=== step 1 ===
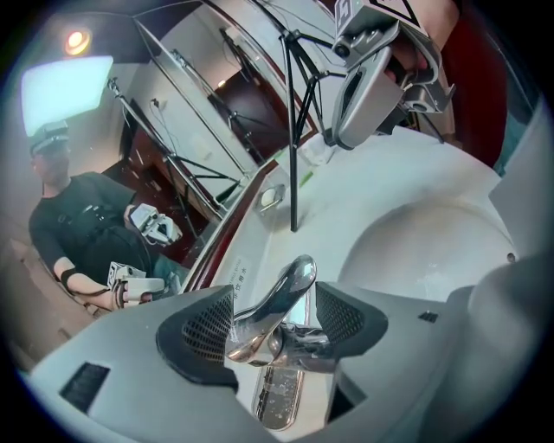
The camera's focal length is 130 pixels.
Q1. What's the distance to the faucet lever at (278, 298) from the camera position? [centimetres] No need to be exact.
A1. 9 cm

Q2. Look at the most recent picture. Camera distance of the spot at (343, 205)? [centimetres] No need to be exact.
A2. 28 cm

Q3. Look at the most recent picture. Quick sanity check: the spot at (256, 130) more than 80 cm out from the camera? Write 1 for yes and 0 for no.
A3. 0

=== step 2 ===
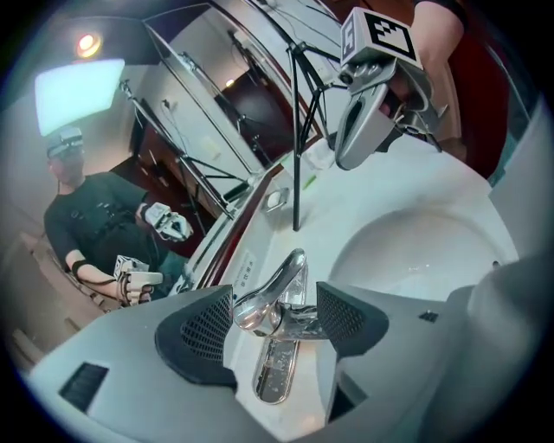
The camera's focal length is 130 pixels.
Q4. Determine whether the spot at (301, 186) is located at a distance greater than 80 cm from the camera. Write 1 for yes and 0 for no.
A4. 0

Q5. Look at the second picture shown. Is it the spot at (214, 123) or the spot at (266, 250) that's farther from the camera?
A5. the spot at (214, 123)

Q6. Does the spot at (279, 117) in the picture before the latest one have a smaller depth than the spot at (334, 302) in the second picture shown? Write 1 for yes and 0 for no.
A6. 0

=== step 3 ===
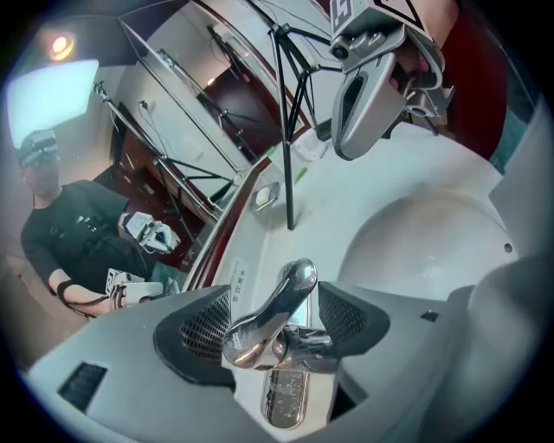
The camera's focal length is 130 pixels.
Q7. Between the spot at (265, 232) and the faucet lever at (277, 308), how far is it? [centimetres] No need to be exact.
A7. 27 cm

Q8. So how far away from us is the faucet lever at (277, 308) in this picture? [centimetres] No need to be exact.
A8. 9 cm

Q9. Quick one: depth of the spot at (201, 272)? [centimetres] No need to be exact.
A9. 18 cm

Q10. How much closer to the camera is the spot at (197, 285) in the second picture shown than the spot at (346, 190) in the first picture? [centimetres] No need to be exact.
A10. 13 cm

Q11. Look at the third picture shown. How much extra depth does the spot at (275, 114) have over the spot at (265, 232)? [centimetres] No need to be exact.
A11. 21 cm

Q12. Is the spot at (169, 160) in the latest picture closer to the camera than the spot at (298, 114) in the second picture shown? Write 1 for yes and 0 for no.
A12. 0

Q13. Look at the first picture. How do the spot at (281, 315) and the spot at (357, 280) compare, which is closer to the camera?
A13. the spot at (281, 315)

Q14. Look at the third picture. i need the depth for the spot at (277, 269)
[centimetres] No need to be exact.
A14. 26 cm

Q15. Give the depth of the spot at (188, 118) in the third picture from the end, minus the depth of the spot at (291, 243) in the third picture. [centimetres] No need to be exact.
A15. 30 cm

